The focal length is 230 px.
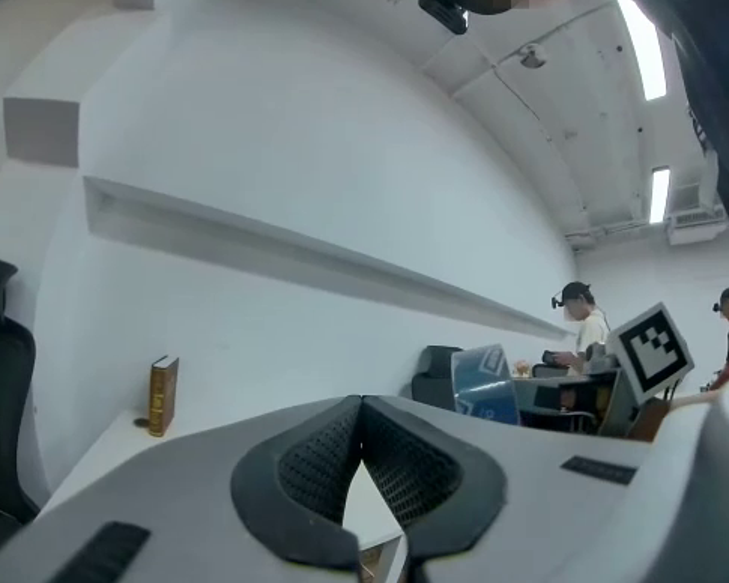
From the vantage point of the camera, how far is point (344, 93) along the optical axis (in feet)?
2.897

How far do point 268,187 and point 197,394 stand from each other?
77.9cm

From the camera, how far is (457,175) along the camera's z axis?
52.26 inches

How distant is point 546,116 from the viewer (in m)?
1.366

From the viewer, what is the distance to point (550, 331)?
2.690m

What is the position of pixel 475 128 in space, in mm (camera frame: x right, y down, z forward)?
(976, -1410, 1598)

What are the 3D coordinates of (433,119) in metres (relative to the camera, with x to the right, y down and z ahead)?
(0.466, -1.142, 1.253)

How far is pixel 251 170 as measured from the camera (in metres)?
0.662

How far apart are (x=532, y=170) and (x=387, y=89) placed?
2.092m

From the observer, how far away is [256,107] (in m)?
0.661

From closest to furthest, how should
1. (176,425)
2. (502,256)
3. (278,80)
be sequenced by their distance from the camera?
(176,425), (278,80), (502,256)

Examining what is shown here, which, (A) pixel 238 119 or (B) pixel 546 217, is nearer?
(A) pixel 238 119

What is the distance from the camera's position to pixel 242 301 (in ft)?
2.544

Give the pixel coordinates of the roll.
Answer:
[484,379]

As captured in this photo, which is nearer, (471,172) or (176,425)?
(176,425)

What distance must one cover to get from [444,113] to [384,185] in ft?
3.335

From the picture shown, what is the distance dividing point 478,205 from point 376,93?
98.0cm

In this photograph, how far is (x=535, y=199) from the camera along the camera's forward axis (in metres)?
2.316
